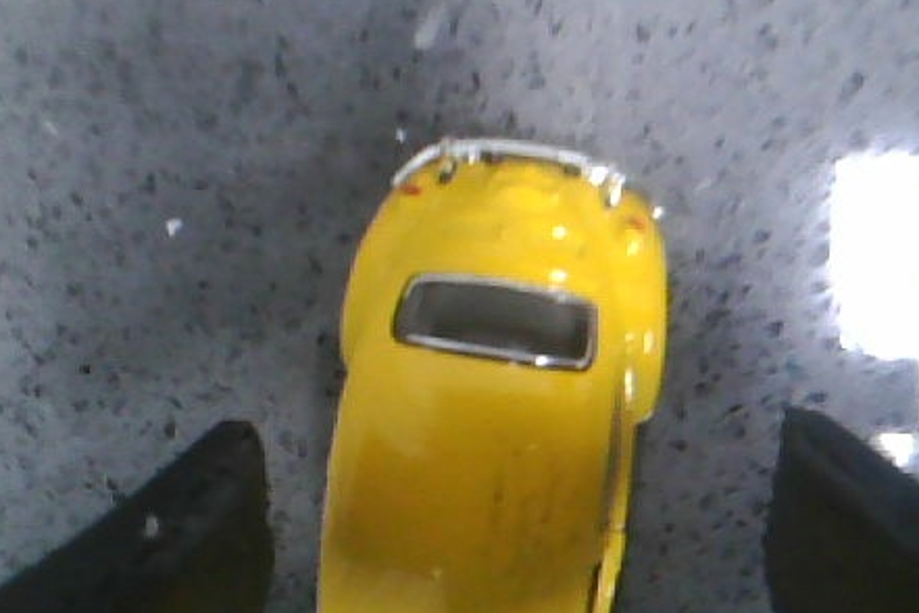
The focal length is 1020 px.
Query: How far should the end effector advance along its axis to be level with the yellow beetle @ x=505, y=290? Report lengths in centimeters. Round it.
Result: 2 cm.
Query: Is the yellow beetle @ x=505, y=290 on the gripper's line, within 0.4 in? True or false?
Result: False.
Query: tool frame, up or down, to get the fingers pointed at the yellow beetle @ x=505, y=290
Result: Up.
